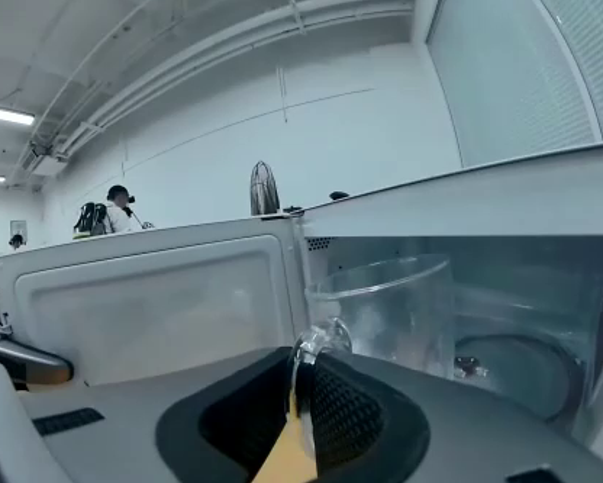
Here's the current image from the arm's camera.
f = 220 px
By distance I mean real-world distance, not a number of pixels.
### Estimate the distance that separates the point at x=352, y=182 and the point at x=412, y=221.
172 cm

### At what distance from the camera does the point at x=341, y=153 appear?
Somewhere near 175 cm.

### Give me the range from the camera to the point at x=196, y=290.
Around 21 cm.

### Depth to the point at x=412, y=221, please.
About 13 cm from the camera.

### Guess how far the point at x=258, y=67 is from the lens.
I'd say 188 cm.

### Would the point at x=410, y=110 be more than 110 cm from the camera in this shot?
Yep

